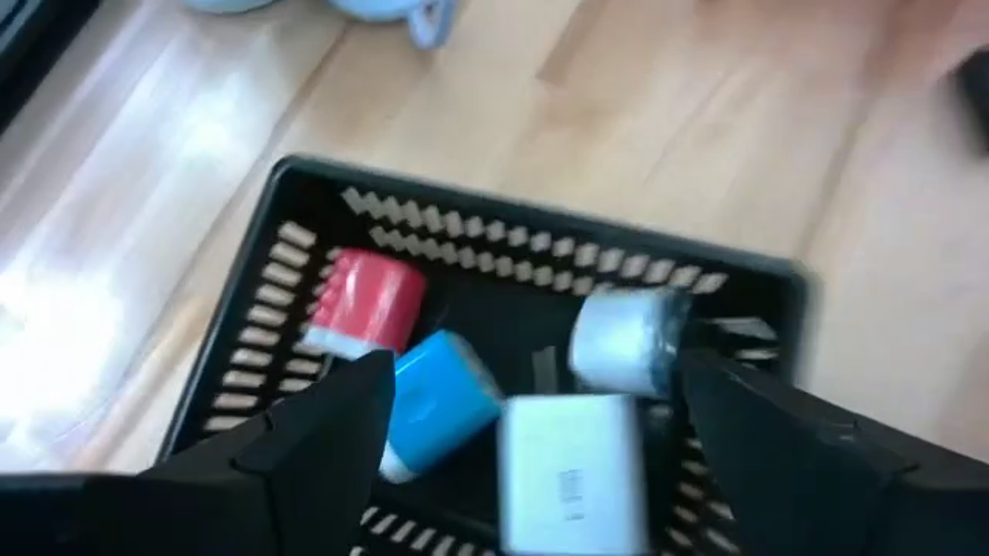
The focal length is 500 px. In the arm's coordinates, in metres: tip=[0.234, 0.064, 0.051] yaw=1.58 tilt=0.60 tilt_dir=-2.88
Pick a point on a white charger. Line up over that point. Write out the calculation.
White charger: pixel (572, 478)
Going straight down, the gripper lands at: (561, 380)
Gap right in the image ≈ 0.004 m
Gap up in the image ≈ -0.027 m
Image right, in the arm's axes = (cos(yaw), sin(yaw)) = (cos(1.58), sin(1.58)) = (-0.009, 1.000)
Image up, in the arm's axes = (-sin(yaw), cos(yaw)) = (-1.000, -0.009)
Move = gap right · image right + gap up · image up = 0.004 · (-0.009, 1.000) + (-0.027) · (-1.000, -0.009) = (0.027, 0.004) m
New position = tip + move = (0.234, 0.064) + (0.027, 0.004) = (0.261, 0.068) m
Length of the move = √(0.027² + 0.004²) = 0.027 m
Already lined up (within 0.02 m)? 0.027 ≥ 0.02, so no
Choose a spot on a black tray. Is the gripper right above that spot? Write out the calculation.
Black tray: pixel (513, 260)
Going straight down, the gripper lands at: (561, 380)
Gap right in the image ≈ -0.014 m
Gap up in the image ≈ 0.038 m
Image right, in the arm's axes = (cos(yaw), sin(yaw)) = (cos(1.58), sin(1.58)) = (-0.009, 1.000)
Image up, in the arm's axes = (-sin(yaw), cos(yaw)) = (-1.000, -0.009)
Move = gap right · image right + gap up · image up = -0.014 · (-0.009, 1.000) + 0.038 · (-1.000, -0.009) = (-0.038, -0.014) m
New position = tip + move = (0.234, 0.064) + (-0.038, -0.014) = (0.196, 0.050) m
Length of the move = √((-0.038)² + (-0.014)²) = 0.040 m
Lined up (within 0.02 m)? 0.040 ≥ 0.02, so no
